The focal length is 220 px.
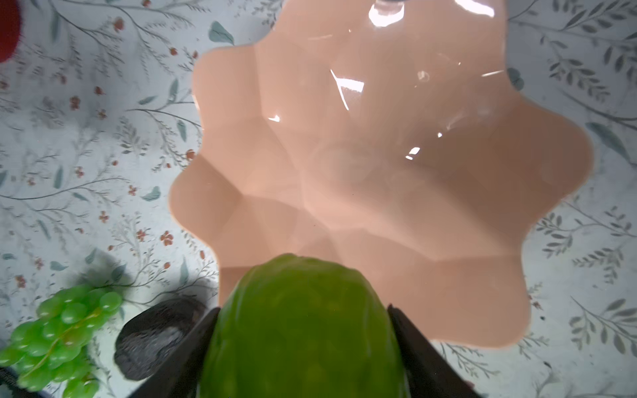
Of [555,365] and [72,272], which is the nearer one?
[555,365]

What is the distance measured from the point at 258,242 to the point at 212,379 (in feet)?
0.445

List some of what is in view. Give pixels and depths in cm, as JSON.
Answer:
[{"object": "bumpy lime-green ball", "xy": [303, 331], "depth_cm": 6.3}, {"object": "salmon fruit bowl", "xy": [379, 173], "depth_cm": 19.4}, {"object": "green grapes", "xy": [59, 331], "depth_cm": 22.4}]

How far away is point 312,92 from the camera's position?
186 millimetres

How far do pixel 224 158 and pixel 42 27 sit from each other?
0.323 meters

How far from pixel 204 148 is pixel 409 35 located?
0.166 m

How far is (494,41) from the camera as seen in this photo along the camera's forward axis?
12.4 cm

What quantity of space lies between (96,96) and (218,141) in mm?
208

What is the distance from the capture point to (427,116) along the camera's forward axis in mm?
167

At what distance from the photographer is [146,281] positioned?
263mm

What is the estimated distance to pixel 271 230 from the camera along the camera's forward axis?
20.2 cm

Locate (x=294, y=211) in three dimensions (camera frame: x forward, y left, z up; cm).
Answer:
(20.9, 1.2, -1.5)

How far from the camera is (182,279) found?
25.2 centimetres

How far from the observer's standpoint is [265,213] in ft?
0.667

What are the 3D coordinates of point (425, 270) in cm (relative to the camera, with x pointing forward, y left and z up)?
(16.8, -8.9, -5.4)

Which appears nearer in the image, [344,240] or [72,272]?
[344,240]

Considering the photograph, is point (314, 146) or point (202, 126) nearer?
point (202, 126)

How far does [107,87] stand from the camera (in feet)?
0.855
